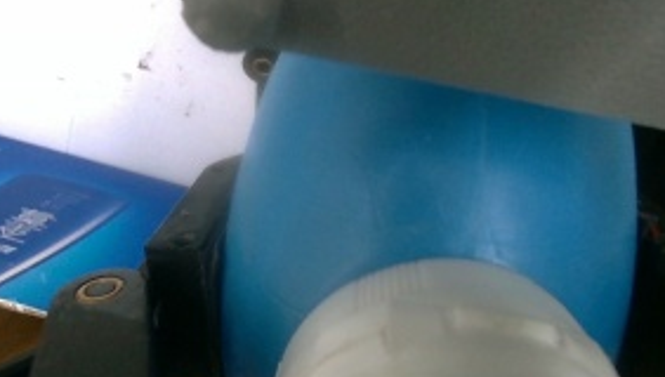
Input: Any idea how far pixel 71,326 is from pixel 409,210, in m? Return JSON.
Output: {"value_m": 0.045}
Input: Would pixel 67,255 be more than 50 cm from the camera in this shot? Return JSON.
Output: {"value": false}
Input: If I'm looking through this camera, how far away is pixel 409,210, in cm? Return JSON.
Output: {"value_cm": 6.7}
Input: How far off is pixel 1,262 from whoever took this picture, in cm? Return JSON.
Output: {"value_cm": 23.7}
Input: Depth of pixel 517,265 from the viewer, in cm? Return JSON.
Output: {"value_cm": 6.7}
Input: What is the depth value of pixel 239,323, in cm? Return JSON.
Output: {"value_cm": 7.7}
